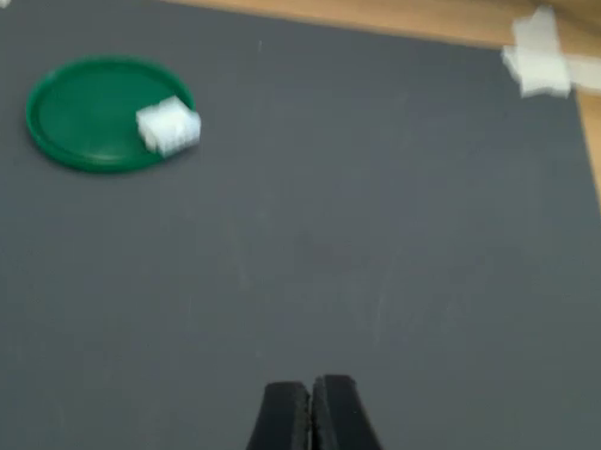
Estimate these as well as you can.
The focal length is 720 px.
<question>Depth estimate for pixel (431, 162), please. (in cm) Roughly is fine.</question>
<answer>42 cm.</answer>
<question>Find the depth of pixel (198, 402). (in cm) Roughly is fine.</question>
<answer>31 cm.</answer>
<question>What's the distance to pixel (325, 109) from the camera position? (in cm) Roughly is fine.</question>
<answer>44 cm.</answer>
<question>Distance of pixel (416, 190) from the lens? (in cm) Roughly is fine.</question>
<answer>40 cm.</answer>
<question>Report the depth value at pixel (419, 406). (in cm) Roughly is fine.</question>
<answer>32 cm.</answer>
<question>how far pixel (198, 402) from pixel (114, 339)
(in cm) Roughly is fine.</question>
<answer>5 cm.</answer>
